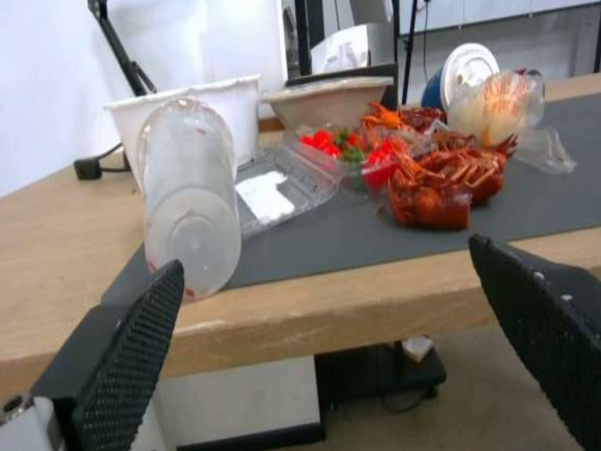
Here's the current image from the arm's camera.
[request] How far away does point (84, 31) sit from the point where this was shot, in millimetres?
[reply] 750
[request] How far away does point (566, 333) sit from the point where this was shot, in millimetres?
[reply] 76
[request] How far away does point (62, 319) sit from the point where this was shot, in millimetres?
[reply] 222
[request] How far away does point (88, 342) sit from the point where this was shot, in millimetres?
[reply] 79
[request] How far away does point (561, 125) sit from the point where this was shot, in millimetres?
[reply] 448
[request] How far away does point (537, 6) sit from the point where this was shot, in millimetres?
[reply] 2474
